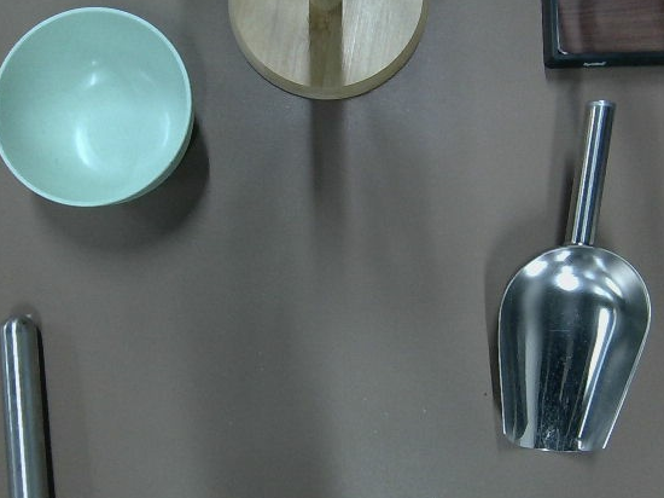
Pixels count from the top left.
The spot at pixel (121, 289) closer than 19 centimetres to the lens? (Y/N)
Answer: N
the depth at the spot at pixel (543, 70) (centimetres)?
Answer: Depth: 41.4 centimetres.
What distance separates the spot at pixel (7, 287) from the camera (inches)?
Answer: Estimated at 16.5 inches.
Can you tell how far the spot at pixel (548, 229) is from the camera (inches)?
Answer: I'd say 15.9 inches.
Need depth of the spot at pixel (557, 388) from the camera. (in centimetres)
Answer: Estimated at 37.0 centimetres.
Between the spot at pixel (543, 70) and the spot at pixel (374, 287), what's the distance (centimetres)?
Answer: Close to 20.4 centimetres.
